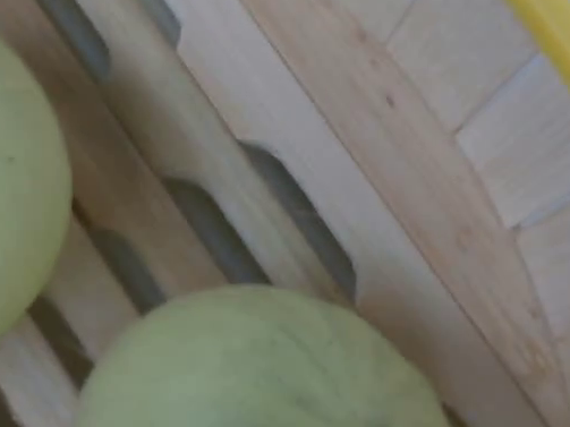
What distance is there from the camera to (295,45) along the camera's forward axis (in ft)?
0.600

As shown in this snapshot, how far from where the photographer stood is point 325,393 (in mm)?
123

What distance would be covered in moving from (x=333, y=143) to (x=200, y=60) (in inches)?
1.06

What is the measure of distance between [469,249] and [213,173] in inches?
1.77

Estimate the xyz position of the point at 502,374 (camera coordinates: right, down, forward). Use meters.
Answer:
(0.035, 0.027, 0.174)

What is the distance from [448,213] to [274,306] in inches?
2.24

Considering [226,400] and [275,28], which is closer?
[226,400]

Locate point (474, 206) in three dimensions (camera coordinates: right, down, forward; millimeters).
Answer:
(32, -1, 182)

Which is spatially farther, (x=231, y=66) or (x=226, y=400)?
(x=231, y=66)

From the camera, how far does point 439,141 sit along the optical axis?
18.4cm

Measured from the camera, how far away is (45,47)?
0.172 metres

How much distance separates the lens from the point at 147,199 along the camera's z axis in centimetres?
16.9

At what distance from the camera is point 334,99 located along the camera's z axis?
182 millimetres

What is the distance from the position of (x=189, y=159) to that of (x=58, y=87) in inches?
0.99

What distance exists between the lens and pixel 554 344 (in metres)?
0.178

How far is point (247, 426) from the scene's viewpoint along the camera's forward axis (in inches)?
4.59

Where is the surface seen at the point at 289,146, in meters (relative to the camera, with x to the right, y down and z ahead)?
(0.001, -0.011, 0.178)

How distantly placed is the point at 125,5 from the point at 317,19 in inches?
1.33

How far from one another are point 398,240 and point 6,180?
0.077 m

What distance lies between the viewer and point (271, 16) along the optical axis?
183 millimetres
